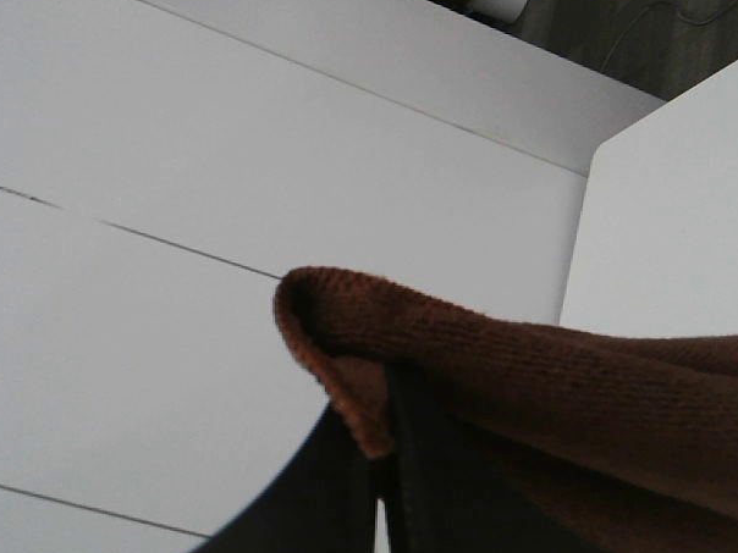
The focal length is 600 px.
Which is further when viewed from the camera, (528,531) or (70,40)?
(70,40)

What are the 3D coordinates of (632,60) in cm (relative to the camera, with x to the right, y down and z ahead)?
(119.7, -98.4, 271.5)

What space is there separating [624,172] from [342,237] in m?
0.53

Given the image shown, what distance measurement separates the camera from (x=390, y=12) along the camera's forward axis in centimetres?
128.9

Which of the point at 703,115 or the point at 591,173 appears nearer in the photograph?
the point at 703,115

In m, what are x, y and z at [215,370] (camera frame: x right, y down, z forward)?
(-0.246, 0.150, 0.979)

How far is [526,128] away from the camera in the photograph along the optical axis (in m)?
1.27

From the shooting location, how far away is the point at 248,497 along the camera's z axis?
960 millimetres

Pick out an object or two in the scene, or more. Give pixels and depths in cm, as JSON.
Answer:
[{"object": "towel", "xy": [534, 372], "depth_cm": 11.7}]

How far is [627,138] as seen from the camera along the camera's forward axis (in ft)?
3.70

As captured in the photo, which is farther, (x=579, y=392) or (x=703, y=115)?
(x=703, y=115)

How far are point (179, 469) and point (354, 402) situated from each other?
92.9 cm

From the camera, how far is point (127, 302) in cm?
96.6

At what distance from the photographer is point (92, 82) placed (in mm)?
1025

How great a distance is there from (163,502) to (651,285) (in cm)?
80.6

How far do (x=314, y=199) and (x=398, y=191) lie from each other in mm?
163

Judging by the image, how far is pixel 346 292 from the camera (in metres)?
0.12

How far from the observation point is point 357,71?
1185mm
